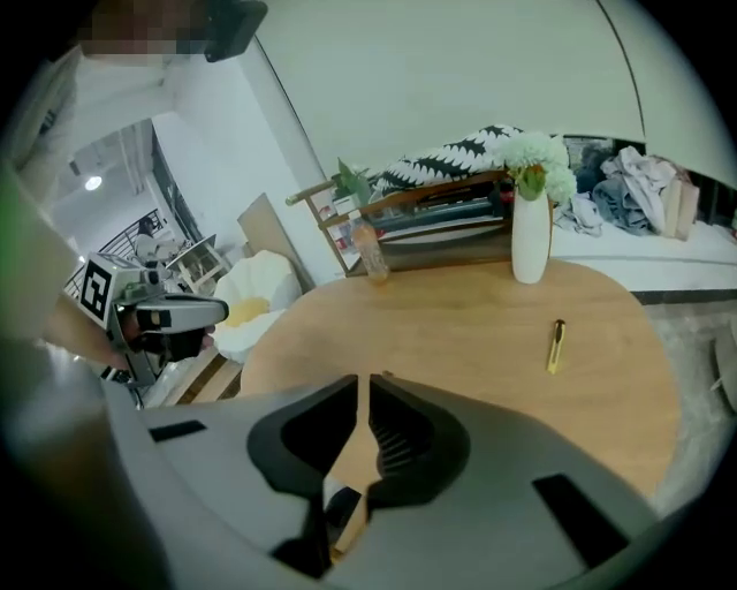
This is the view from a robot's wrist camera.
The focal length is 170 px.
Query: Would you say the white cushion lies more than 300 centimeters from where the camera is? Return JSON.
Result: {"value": false}
